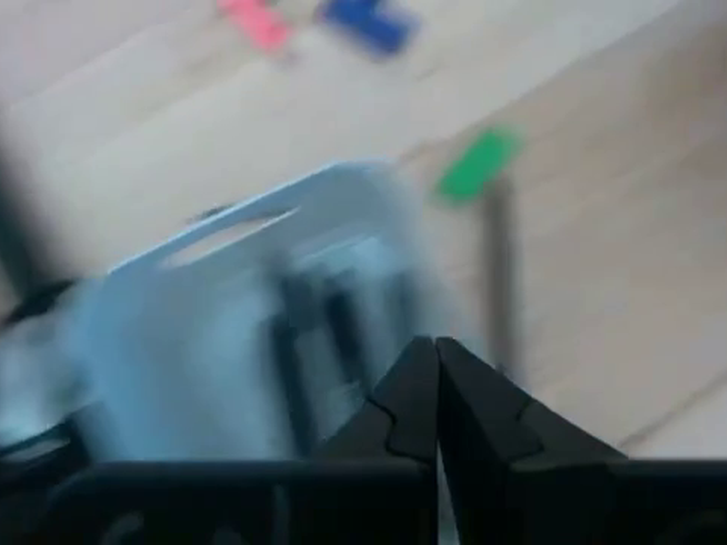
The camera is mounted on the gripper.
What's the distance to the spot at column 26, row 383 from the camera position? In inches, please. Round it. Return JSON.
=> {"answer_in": 10}
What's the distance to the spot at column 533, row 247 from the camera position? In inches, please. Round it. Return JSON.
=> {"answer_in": 10}
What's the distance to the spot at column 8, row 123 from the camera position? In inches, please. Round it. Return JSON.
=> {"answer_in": 11}
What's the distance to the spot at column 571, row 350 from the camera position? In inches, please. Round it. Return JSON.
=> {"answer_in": 10}
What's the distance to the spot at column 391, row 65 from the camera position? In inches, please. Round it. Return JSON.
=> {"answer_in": 11}
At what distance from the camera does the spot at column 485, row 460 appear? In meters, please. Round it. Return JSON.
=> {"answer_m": 0.07}
